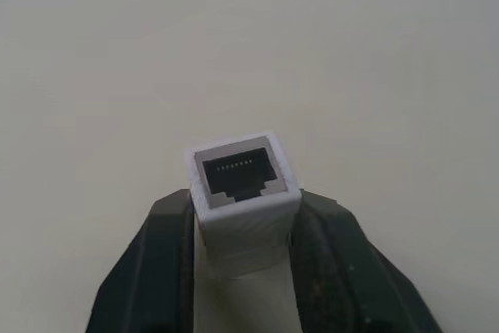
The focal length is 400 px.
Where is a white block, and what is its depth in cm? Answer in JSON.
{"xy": [245, 192], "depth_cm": 8.1}
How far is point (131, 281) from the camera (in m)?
0.065
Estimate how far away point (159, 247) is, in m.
0.070
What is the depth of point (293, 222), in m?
0.087
